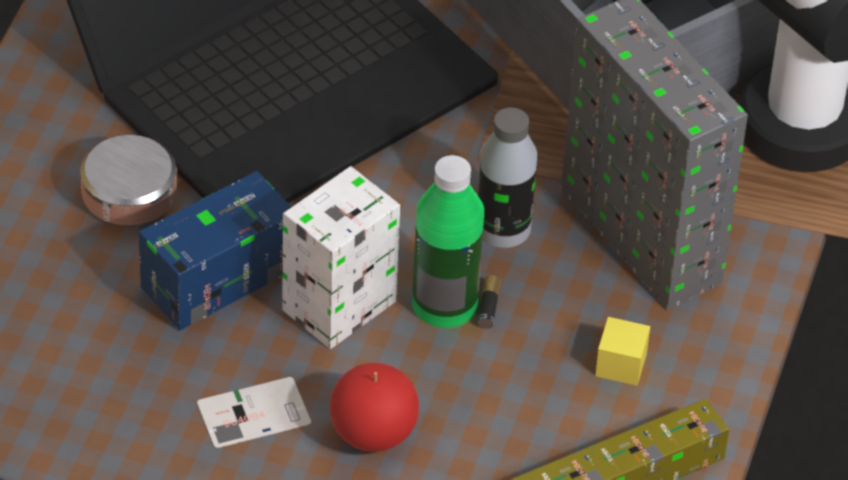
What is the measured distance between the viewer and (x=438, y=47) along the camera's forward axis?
3.347 m

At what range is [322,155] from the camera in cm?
325.3

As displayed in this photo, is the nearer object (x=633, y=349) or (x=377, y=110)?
(x=633, y=349)

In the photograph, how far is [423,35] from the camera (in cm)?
335.7

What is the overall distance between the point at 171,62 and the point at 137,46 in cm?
3.7

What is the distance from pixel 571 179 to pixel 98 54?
0.447 m

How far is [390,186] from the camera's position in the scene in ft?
10.655

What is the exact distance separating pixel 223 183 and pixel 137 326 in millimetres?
173

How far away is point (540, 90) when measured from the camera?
131.14 inches

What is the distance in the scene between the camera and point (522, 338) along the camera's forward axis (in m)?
3.136

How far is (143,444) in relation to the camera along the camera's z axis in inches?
119.90

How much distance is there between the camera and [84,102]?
130.02 inches

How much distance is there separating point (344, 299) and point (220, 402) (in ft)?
0.451

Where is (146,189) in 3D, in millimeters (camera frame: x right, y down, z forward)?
(-245, -45, 3188)

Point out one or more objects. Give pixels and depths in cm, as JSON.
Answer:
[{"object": "card", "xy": [253, 412], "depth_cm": 307.1}, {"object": "box", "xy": [652, 151], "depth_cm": 306.3}]

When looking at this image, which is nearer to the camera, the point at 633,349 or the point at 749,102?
the point at 633,349

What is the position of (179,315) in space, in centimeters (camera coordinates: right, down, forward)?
(-21.1, 6.5, 311.2)
